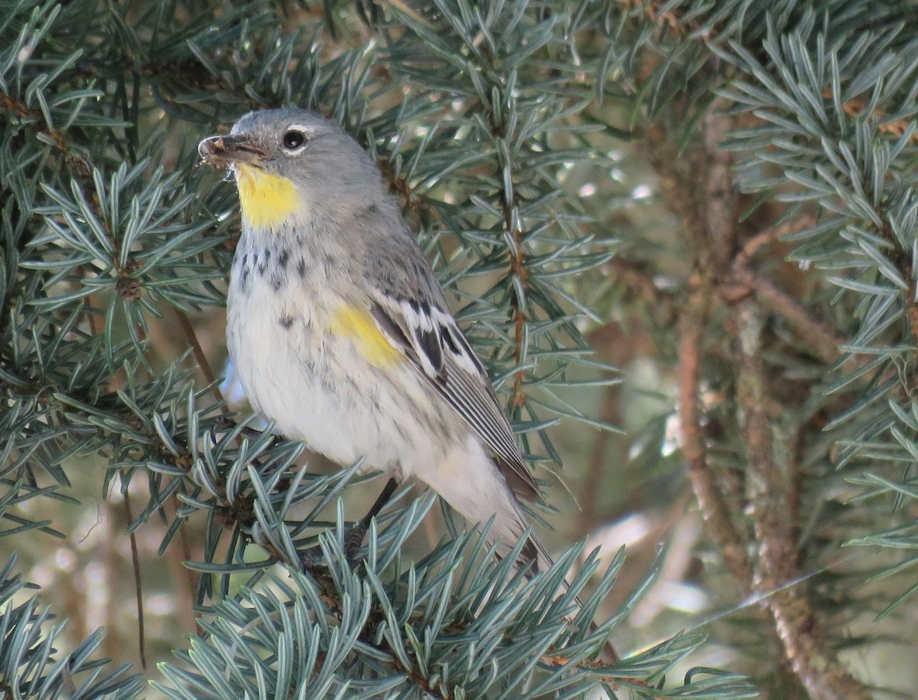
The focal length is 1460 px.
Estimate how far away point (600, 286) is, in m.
0.342
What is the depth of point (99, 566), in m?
0.343
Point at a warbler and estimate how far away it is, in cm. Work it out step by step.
Location: (359, 326)
Edges: (235, 124), (536, 565)
Apparent span = √((536 − 235)² + (565 − 124)²) = 534 px
Real span ≈ 11.8 cm
Distance from the camera = focal length × real span / apparent span = 1460 × 11.8 / 534 = 32.3 cm
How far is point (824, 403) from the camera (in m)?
0.305
